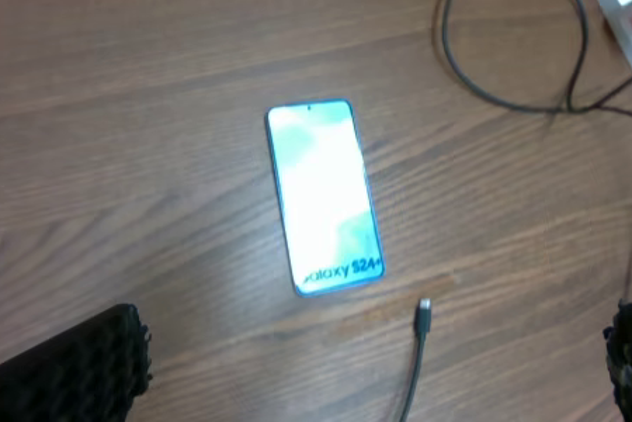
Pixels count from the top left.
Q: how much to nudge the hand left or right for the phone at <330, 231>
A: 0.028 meters to the left.
